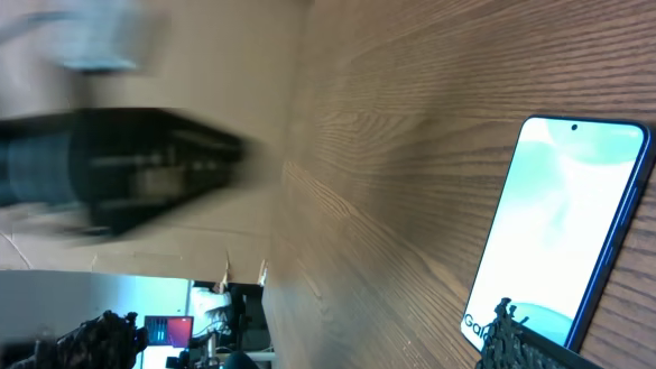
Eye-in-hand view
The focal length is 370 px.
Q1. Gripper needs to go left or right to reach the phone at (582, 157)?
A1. My answer: right.

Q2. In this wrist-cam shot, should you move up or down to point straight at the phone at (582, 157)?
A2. Go up.

